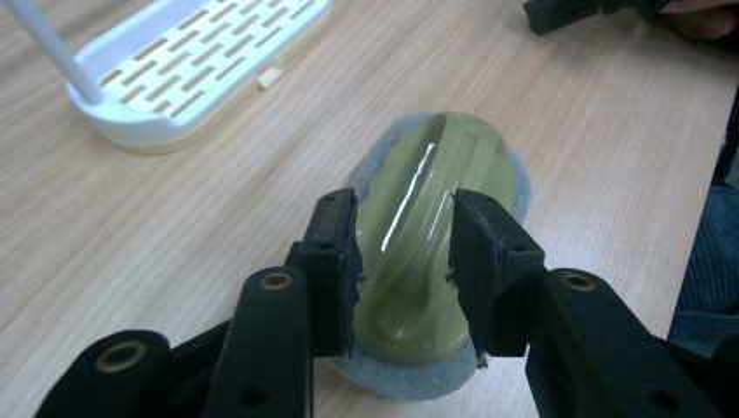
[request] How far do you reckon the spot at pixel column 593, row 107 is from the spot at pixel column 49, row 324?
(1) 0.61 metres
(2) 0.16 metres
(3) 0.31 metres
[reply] 3
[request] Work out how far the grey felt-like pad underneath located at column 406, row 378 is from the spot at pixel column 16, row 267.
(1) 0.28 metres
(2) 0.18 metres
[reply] 2
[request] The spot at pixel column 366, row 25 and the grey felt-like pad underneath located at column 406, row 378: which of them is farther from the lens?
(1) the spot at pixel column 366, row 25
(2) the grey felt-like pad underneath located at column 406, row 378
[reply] 1
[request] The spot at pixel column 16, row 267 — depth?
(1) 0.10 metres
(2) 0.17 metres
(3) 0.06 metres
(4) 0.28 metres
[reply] 2
